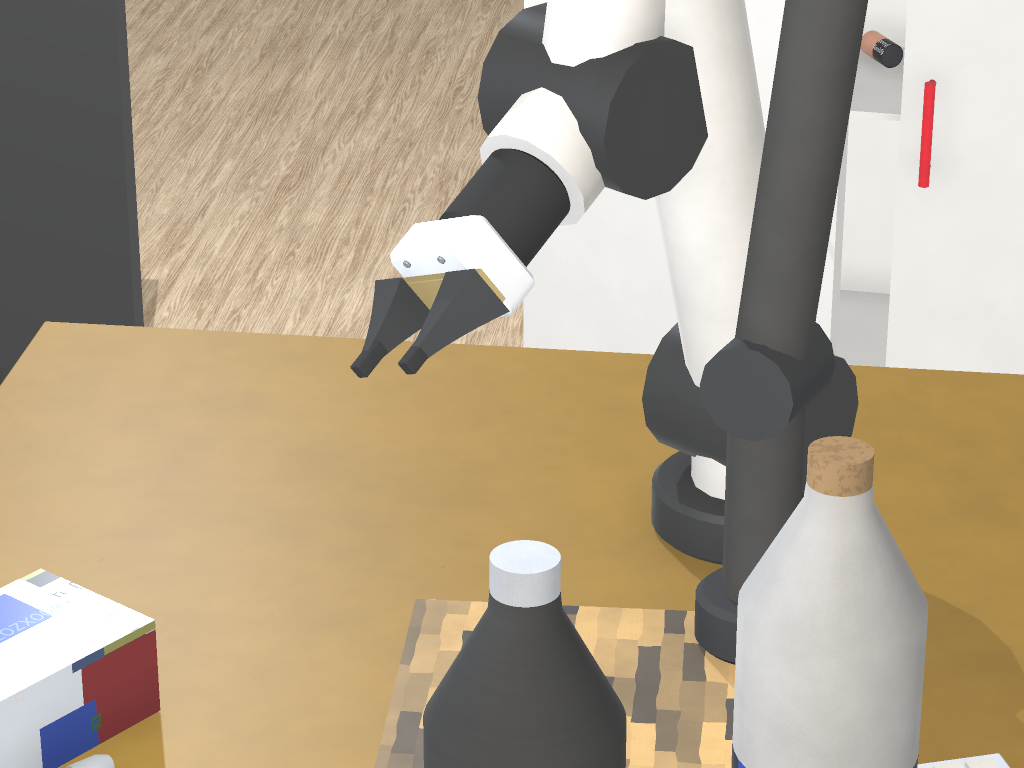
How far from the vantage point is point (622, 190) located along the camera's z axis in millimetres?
1664

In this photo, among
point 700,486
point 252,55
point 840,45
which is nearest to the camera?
point 840,45

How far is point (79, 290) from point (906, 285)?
1.139m

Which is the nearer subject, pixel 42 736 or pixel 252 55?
pixel 42 736

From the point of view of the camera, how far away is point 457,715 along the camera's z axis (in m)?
1.212

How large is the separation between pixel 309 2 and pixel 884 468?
10.817ft

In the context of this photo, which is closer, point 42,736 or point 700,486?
point 42,736

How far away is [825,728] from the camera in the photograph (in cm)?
130.8

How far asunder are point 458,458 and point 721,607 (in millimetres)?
321

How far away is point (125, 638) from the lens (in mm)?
1646

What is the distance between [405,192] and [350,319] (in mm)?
478

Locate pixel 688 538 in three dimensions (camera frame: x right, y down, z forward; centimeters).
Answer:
(11.4, 10.0, 185.3)

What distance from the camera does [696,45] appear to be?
1671 millimetres

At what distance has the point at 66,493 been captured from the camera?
194.3 centimetres

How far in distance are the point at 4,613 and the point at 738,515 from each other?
1.430 ft

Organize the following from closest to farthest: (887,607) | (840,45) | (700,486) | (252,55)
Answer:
(887,607) → (840,45) → (700,486) → (252,55)

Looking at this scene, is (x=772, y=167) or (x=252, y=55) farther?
(x=252, y=55)

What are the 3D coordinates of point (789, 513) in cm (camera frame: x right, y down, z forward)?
(16.5, 7.7, 170.8)

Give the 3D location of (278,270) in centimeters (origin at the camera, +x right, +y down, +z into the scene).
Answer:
(-32.5, -15.8, 399.6)

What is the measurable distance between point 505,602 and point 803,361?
50.8 cm

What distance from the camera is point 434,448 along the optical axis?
2007 millimetres

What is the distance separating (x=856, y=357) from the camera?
302.0cm

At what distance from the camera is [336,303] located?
12.764ft
